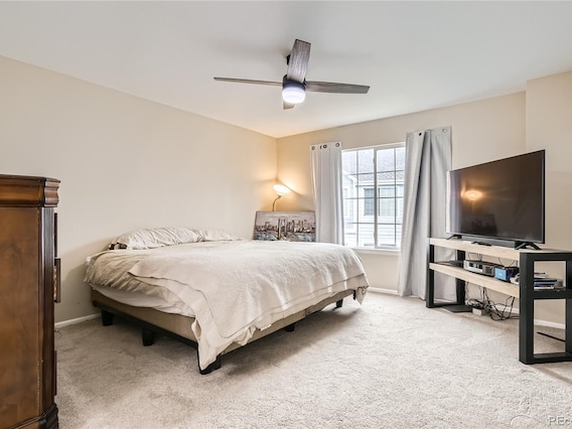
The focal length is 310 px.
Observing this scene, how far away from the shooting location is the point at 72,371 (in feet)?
6.90

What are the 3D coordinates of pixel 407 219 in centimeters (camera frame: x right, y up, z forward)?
(159, -6, 402)

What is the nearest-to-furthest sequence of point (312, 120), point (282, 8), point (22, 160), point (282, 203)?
point (282, 8) → point (22, 160) → point (312, 120) → point (282, 203)

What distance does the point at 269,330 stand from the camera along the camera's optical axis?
237 centimetres

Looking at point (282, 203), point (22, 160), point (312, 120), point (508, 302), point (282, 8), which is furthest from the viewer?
point (282, 203)

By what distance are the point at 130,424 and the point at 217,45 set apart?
8.35ft

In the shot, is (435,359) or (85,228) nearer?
(435,359)

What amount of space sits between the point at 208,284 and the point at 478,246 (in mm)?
2389

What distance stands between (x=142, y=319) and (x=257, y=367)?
1.05m

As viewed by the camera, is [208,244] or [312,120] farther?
[312,120]

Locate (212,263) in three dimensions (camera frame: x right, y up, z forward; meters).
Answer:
(-0.52, -0.35, 2.22)

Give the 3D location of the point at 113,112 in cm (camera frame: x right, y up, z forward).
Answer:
(-185, 109, 334)

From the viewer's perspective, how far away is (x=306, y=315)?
9.49 ft

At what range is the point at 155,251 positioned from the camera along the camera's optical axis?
9.73 ft

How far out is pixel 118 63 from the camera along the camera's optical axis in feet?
9.07

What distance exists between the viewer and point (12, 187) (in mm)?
1207

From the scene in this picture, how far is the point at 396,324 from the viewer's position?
296 cm

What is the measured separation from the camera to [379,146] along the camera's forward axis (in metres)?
4.41

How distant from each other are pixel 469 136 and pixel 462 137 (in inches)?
2.9

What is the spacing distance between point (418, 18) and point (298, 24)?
0.82 m

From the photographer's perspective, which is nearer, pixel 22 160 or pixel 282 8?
pixel 282 8

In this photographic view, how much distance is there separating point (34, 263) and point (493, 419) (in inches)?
89.4

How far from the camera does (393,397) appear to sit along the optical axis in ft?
5.77
